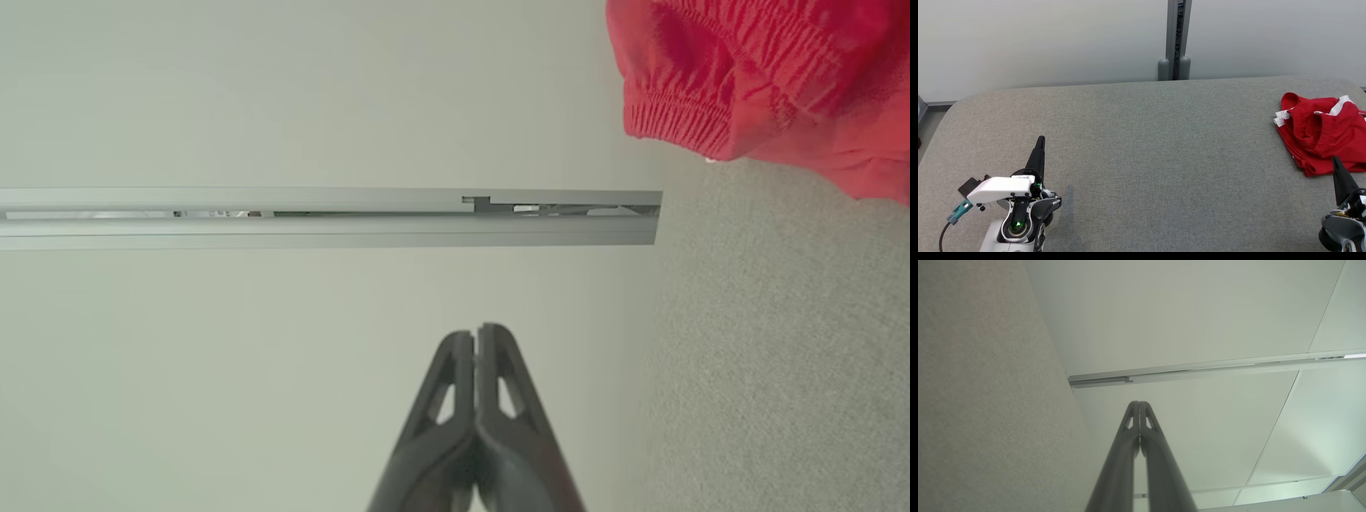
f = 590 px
**Question:** The surface at column 901, row 444 vs the surface at column 547, row 61, which is nearer the lens? Answer in a sentence.
**Answer:** Of the two, the surface at column 901, row 444 and the surface at column 547, row 61, the one nearest the camera is the surface at column 901, row 444.

**Question:** Is the surface at column 390, row 47 nearer the camera than the surface at column 882, row 381, or is it the reverse? Answer in a sentence.
**Answer:** Between the surface at column 390, row 47 and the surface at column 882, row 381, the one that comes first in depth is the surface at column 882, row 381.

**Question:** Kindly provide the distance between the surface at column 547, row 61 and the surface at column 901, row 444. Answer in cm. Reply in plain English.
**Answer:** Straight-line distance, the surface at column 547, row 61 to the surface at column 901, row 444: 41.7 cm.

**Question:** So how far is the surface at column 330, row 52 from the surface at column 534, row 161, in cm? Answer in a sentence.
**Answer:** From the surface at column 330, row 52 to the surface at column 534, row 161 it is 21.5 cm.

**Question:** camera to the surface at column 534, row 161 distance pls
Answer in cm. Answer in a sentence.
**Answer:** The surface at column 534, row 161 appears at a camera distance of 57.2 cm.

**Question:** distance from camera to the surface at column 575, row 112, in cm? Answer in a sentence.
**Answer:** The z-distance from the camera to the surface at column 575, row 112 is 54.5 cm.

**Question:** Give me the depth of the surface at column 330, row 52. Answer in cm. Answer in a sentence.
**Answer:** Judging by eye, the surface at column 330, row 52 is 50.8 cm from the camera.

